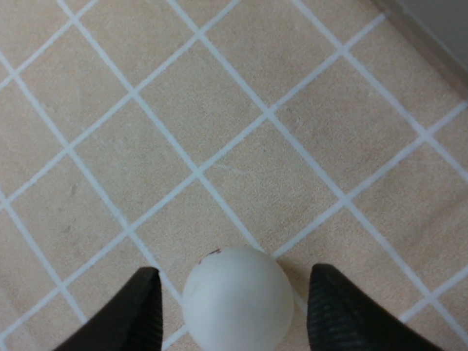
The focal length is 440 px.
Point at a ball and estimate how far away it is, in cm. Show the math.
Pixel: (238, 295)
Edges: (182, 298), (293, 298)
Apparent span = 293 − 182 = 111 px
Real span ≈ 3.8 cm
Depth = focal length × real span / apparent span = 440 × 3.8 / 111 = 15.1 cm
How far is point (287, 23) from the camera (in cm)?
18.9
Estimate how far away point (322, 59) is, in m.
0.184
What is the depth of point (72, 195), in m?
0.200
